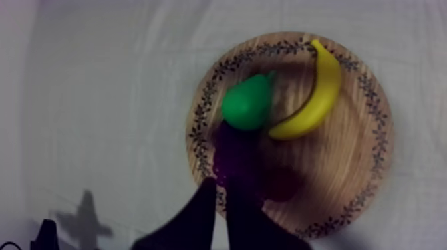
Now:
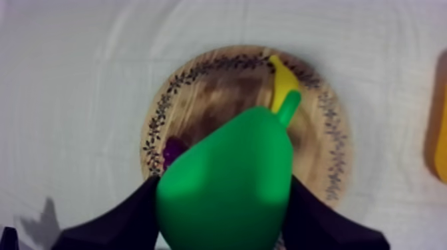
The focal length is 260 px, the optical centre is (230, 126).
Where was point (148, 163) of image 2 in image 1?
[194, 150]
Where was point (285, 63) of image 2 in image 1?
[325, 47]
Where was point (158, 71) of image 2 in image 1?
[201, 60]
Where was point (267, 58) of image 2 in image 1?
[308, 42]
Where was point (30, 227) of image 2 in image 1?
[67, 220]
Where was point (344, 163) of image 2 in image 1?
[387, 142]
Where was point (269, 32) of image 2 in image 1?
[307, 19]
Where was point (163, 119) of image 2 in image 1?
[209, 105]
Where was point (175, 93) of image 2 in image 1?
[220, 80]
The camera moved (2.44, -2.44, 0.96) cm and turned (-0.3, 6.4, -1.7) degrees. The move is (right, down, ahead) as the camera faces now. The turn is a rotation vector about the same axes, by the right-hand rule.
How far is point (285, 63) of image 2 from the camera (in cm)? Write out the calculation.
Same point in image 1: (325, 47)
Lens distortion: too large to triangulate
Estimated depth ≈ 34.2 cm
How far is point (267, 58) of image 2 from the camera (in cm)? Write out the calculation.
Same point in image 1: (308, 42)
Lens distortion: too large to triangulate
Estimated depth ≈ 34.5 cm
